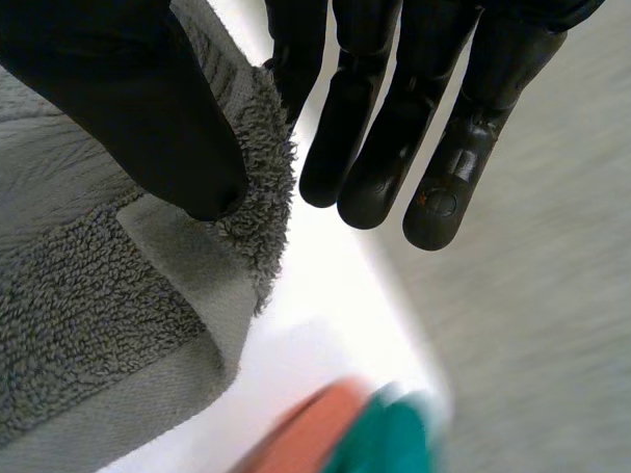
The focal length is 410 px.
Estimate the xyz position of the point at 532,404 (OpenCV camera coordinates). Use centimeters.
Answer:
(31.8, 24.7, 60.3)

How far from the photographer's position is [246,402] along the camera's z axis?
301mm

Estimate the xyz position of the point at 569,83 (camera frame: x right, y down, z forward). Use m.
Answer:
(0.299, -0.180, 0.486)

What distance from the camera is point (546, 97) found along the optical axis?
1.645 ft

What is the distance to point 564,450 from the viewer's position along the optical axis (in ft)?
1.952

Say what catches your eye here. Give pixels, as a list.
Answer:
- hem (127,417)

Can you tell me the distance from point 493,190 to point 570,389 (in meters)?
0.296

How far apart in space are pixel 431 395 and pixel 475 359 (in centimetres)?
15.2

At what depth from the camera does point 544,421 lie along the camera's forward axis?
0.600 m

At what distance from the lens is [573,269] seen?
532mm

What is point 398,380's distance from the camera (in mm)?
467

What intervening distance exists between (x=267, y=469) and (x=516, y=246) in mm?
438

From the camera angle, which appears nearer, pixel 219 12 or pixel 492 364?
pixel 219 12

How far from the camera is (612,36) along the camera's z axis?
0.457m

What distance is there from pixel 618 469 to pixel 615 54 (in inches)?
21.09

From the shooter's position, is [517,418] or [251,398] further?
[517,418]

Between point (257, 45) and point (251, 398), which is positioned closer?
point (251, 398)

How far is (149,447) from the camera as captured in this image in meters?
0.239
